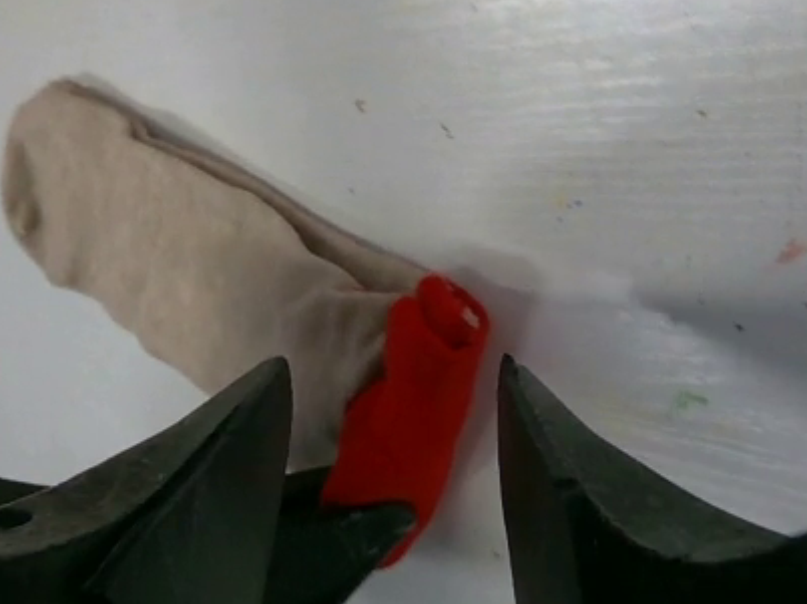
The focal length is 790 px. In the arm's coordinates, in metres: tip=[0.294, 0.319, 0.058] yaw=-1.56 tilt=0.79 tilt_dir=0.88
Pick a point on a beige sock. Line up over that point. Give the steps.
Beige sock: at (227, 279)
Going straight down, the gripper lands at: (523, 300)
Error right in the image ≈ -0.095 m
Error up in the image ≈ -0.015 m (as if seen from straight overhead; perspective puts the point's pixel above the landing spot)
Image right, in the arm's axes = (cos(yaw), sin(yaw)) = (cos(-1.56), sin(-1.56)) = (0.011, -1.000)
Image up, in the arm's axes = (-sin(yaw), cos(yaw)) = (1.000, 0.011)
Move = error right * image right + error up * image up = -0.095 * (0.011, -1.000) + (-0.015) * (1.000, 0.011) = (-0.016, 0.095) m
Target = tip + move = (0.294, 0.319) + (-0.016, 0.095) = (0.278, 0.414) m
Distance to move = sqrt((-0.016)^2 + 0.095^2) = 0.096 m
Lined up to begin with (within 0.02 m)? 0.096 >= 0.02, so no
